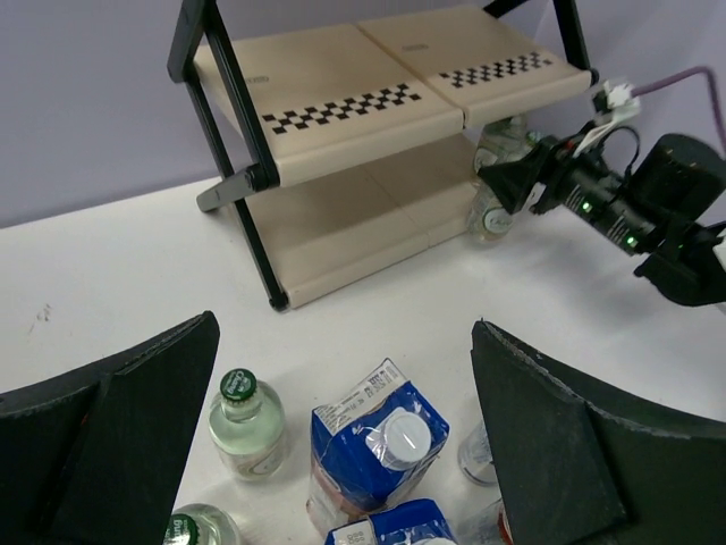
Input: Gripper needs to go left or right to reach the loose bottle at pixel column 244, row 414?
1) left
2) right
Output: 1)
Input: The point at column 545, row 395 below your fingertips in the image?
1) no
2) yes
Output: 2)
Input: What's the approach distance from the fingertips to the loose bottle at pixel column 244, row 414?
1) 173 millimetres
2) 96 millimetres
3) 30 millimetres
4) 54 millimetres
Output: 4)
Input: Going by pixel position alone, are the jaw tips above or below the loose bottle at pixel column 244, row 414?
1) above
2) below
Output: 1)
